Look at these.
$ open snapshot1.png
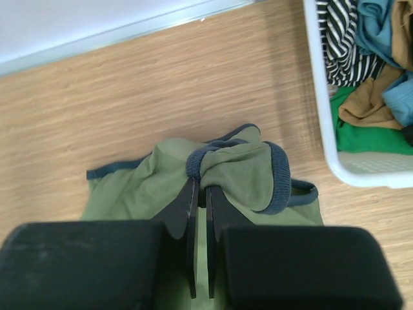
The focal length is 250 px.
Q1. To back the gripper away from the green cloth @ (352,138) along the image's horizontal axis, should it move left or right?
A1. left

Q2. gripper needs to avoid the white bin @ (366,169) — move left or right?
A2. left

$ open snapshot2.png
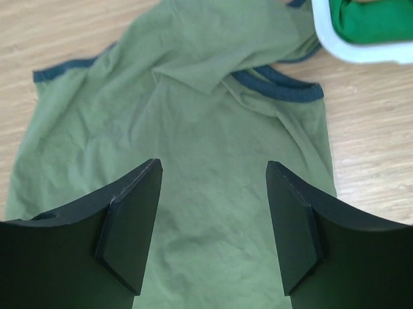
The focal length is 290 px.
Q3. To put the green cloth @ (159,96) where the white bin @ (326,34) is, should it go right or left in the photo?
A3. right

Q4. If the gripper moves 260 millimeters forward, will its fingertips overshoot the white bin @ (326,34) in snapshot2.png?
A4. yes

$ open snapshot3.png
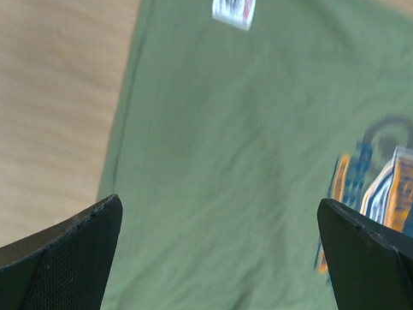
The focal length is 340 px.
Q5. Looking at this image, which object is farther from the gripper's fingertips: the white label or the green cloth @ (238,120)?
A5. the white label

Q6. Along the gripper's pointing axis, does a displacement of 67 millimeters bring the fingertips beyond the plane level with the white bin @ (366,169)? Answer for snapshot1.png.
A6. no

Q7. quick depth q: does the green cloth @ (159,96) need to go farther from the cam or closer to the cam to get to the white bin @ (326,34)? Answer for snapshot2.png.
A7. closer

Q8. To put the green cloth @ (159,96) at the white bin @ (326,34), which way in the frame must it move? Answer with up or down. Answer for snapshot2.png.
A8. up

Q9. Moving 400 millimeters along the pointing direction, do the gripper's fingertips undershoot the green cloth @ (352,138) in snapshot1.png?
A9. no

